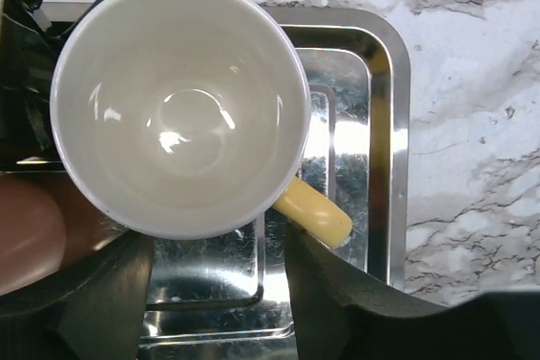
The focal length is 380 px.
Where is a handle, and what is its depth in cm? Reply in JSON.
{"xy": [331, 224], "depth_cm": 14.6}
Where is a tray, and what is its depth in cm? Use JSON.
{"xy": [218, 347], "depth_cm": 23.2}
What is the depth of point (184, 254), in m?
0.23
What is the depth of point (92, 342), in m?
0.09
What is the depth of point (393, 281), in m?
0.23
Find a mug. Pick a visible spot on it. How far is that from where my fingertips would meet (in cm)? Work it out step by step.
Where the fingertips would meet: at (218, 231), depth ≈ 14.9 cm
Mug: at (182, 106), depth ≈ 14.8 cm
Forward = object depth − fingertip depth = 14.8 − 14.9 = -0.1 cm
Right of the fingertips ≈ -1.4 cm
Down from the fingertips ≈ -4.9 cm
Distance = √(forward² + right² + down²) = √((-0.1)² + (-1.4)² + (-4.9)²) = 5.1 cm
